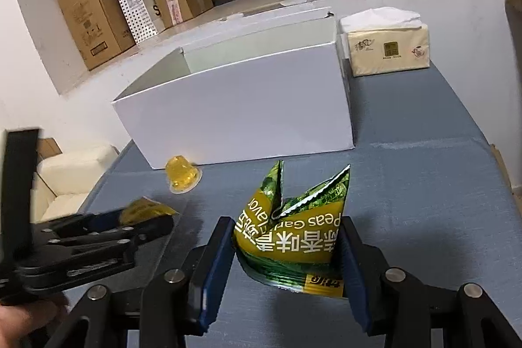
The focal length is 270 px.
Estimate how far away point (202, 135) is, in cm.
30.4
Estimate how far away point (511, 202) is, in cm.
17.3
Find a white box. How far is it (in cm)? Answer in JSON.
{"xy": [238, 109], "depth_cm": 27.3}
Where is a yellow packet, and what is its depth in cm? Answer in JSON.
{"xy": [142, 209], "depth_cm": 22.8}
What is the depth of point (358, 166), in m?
0.265
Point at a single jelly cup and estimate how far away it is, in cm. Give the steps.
Pixel: (182, 175)
Endpoints: (165, 164), (194, 187)
Size in the image = sqrt((194 - 165)^2 + (187 - 164)^2) = 37 px
Physical size ≈ 4.5 cm
Distance from the camera = focal length * physical size / size in the image = 270 * 4.5 / 37 = 32.8 cm
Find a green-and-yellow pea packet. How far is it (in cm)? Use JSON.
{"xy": [291, 223], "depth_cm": 10.4}
